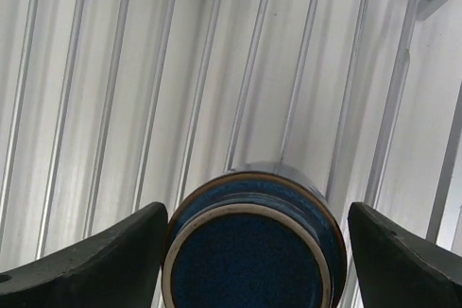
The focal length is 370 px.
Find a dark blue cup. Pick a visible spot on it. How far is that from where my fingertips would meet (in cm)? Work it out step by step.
Where the fingertips would meet: at (257, 209), depth ≈ 14.9 cm
Dark blue cup: at (254, 276), depth ≈ 11.3 cm
Ahead = object depth − fingertip depth = 11.3 − 14.9 = -3.6 cm
Right of the fingertips ≈ 0.0 cm
Down from the fingertips ≈ 1.6 cm
Distance = √(ahead² + right² + down²) = √((-3.6)² + 0.0² + 1.6²) = 3.9 cm
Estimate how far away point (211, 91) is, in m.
0.229
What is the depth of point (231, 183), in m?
0.124
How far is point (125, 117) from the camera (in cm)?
23.1
